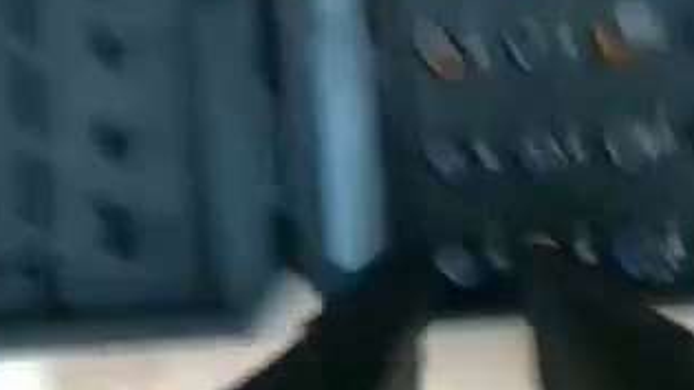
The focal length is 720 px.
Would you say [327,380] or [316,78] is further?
[316,78]

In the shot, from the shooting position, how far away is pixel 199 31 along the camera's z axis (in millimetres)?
125

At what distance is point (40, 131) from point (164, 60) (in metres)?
0.03

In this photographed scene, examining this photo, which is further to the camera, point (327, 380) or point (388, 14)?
point (388, 14)

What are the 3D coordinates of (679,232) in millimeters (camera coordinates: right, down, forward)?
(55, 6, 115)

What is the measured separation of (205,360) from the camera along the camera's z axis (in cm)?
14.7

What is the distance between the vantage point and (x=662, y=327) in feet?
0.25

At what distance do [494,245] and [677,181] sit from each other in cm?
3.2

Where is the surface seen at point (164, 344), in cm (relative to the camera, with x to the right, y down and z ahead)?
(-3.4, 2.8, 13.6)

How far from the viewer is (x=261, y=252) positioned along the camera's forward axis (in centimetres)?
12.8

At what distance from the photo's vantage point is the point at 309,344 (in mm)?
74

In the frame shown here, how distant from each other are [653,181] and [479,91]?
0.03 meters

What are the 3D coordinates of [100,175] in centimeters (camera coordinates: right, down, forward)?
(-4.4, -0.4, 13.1)

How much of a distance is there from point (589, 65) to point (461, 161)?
26 millimetres

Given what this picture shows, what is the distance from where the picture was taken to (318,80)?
12.1 centimetres

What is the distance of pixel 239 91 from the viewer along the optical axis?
4.90 inches

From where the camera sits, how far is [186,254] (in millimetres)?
129

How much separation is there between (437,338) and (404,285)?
5.2 cm

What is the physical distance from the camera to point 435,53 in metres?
0.12

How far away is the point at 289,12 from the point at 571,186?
0.06 m
